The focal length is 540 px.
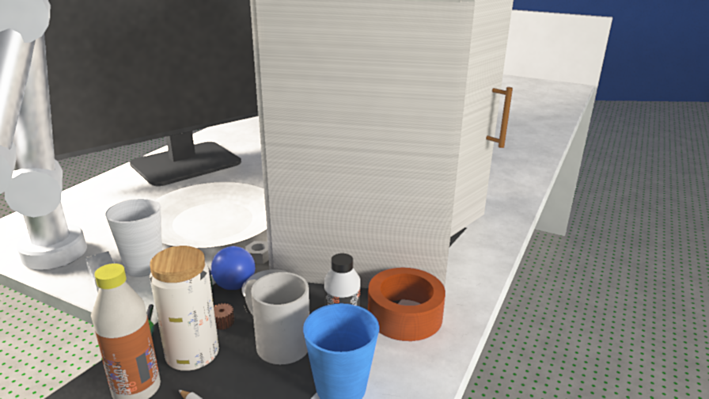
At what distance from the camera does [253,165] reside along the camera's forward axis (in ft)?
4.186

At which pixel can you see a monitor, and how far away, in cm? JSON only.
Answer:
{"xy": [149, 79], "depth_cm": 115.2}

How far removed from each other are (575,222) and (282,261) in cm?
181.6

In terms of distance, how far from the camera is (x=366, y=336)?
2.161 ft

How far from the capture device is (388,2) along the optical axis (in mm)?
659

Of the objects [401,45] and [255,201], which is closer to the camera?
[401,45]

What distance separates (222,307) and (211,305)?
0.094m

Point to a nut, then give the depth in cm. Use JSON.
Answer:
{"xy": [258, 251], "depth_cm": 90.8}

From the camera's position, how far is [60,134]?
1.080m

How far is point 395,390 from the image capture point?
668 millimetres

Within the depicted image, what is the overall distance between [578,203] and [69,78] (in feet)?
7.048

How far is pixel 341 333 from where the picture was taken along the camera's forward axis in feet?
2.218

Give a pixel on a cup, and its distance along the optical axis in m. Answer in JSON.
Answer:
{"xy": [341, 336], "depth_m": 0.678}

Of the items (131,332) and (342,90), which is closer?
(131,332)

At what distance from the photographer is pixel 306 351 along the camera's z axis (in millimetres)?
722

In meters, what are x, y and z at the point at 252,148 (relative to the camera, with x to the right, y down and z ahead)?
(-0.257, -0.129, 1.374)

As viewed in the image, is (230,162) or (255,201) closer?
(255,201)

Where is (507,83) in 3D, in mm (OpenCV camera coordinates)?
(552, -418, 1961)

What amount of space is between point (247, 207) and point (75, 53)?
1.439 ft

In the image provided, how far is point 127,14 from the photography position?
1078 mm
